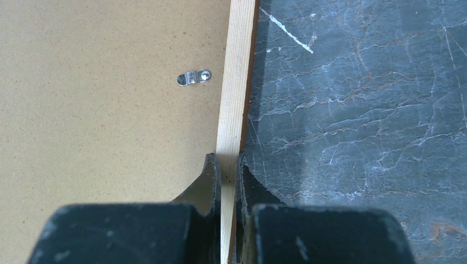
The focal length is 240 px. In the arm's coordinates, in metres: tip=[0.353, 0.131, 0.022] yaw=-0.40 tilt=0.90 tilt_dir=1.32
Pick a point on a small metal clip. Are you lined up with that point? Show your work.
Small metal clip: at (193, 77)
Spot straight below the gripper: (232, 158)
Offset right in the image ≈ -0.025 m
Offset up in the image ≈ 0.054 m
Image right, in the arm's axes = (cos(yaw), sin(yaw)) = (cos(-0.40), sin(-0.40)) = (0.921, -0.389)
Image up, in the arm's axes = (-sin(yaw), cos(yaw)) = (0.389, 0.921)
Move = offset right * image right + offset up * image up = -0.025 * (0.921, -0.389) + 0.054 * (0.389, 0.921) = (-0.002, 0.059) m
New position = tip + move = (0.353, 0.131) + (-0.002, 0.059) = (0.351, 0.190) m
Distance to move = sqrt((-0.002)^2 + 0.059^2) = 0.059 m
Lined up (within 0.02 m)? 0.059 >= 0.02, so no
